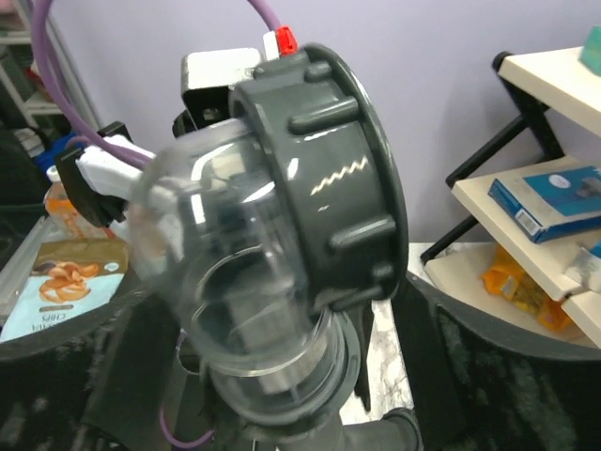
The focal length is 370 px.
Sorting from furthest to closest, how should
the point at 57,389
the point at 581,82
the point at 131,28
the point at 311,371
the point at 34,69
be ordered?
the point at 34,69, the point at 131,28, the point at 581,82, the point at 311,371, the point at 57,389

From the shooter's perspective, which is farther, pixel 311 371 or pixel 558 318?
pixel 558 318

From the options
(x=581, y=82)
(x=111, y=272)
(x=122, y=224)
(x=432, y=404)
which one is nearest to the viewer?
(x=432, y=404)

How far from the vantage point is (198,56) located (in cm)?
17.8

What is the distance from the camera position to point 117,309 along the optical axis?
99 millimetres

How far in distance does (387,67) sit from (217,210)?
57.0 centimetres

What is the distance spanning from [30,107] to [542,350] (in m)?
2.77

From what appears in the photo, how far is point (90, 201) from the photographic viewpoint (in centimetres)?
46.9

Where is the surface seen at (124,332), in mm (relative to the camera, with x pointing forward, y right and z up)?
(97, -47, -28)

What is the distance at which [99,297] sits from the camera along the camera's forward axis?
69.2 centimetres

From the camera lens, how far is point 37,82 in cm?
211.9

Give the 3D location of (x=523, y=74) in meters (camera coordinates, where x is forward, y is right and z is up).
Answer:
(0.433, 0.262, 0.181)

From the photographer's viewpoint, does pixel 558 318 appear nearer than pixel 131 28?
No

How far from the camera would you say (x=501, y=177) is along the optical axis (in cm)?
56.1

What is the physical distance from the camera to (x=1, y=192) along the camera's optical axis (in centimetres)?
184.4

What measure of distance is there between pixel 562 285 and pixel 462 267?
0.922 ft

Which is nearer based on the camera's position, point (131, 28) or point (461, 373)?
point (461, 373)

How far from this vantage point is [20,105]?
2.13 m

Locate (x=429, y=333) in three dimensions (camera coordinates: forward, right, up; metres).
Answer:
(0.103, 0.036, -0.030)

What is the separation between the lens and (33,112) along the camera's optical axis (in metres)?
2.18

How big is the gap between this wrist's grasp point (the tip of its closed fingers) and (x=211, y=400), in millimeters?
68

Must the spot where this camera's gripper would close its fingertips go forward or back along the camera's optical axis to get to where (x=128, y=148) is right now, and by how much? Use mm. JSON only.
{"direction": "forward", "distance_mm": 289}

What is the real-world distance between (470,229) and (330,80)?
2.517 ft

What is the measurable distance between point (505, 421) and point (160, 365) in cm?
10.0

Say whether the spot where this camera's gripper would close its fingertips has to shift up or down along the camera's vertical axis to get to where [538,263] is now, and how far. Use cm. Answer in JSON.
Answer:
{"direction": "down", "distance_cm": 2.8}

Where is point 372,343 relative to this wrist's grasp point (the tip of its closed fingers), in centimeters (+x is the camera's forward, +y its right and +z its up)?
(51.1, 13.0, -18.8)

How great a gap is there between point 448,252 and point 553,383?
0.77 meters
